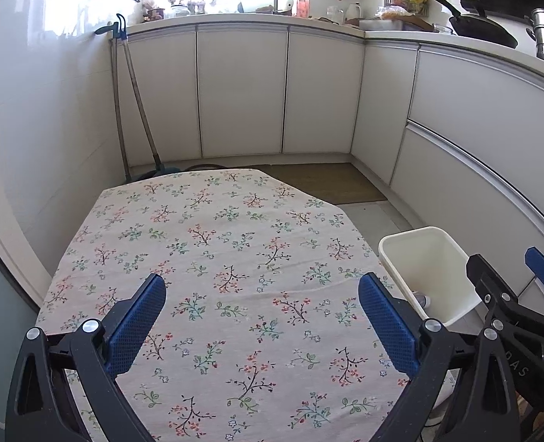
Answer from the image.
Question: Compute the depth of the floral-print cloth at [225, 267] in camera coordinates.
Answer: Maybe 38.2 centimetres.

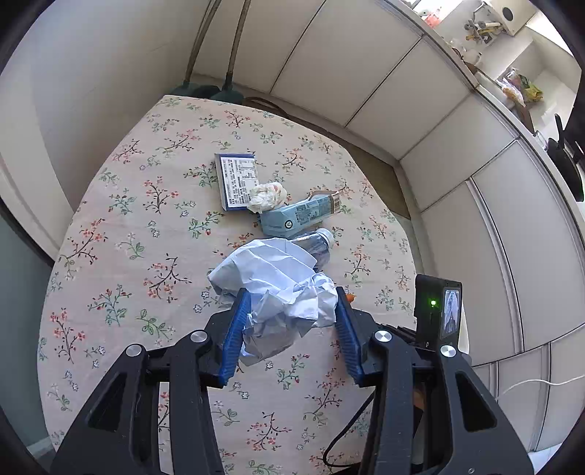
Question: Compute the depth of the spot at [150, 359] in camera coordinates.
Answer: Maybe 6.4 centimetres.

